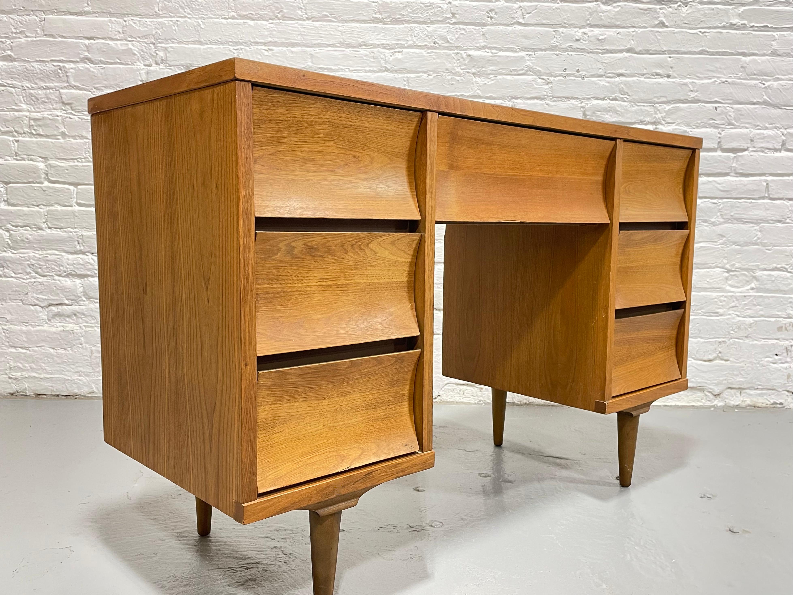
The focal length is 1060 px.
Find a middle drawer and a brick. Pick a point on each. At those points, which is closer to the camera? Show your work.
Middle drawer: pixel (332, 289), depth ≈ 150.8 cm
Brick: pixel (81, 27), depth ≈ 269.2 cm
Compare the depths: 150.8 < 269.2
Answer: middle drawer
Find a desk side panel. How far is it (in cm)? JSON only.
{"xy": [174, 289], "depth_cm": 151.7}
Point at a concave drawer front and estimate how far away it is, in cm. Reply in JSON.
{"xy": [519, 174], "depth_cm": 175.6}
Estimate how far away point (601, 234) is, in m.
1.947
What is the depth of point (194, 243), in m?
1.470
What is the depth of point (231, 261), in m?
1.404
